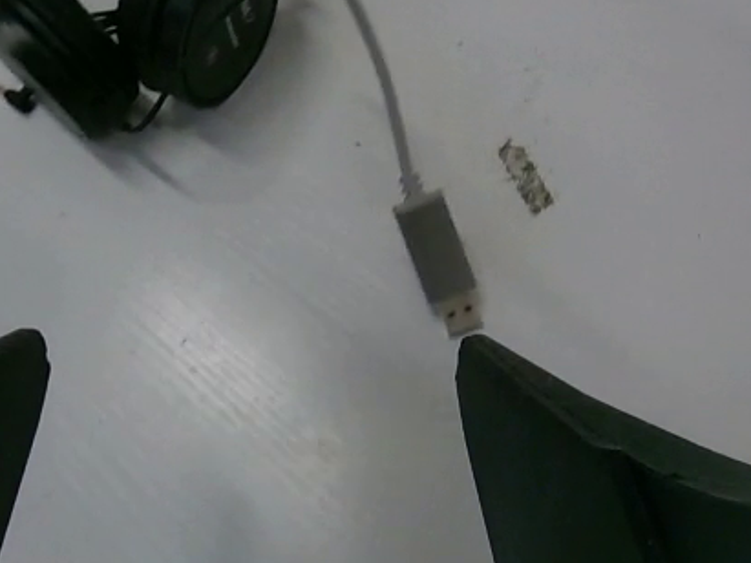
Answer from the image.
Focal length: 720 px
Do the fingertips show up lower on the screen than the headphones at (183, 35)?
Yes.
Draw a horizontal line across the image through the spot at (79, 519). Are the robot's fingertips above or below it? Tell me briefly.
In the image, the robot's fingertips are above the spot at (79, 519).
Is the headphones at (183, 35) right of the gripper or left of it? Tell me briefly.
left
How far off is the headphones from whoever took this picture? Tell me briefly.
Roughly 9.8 in from the viewpoint.
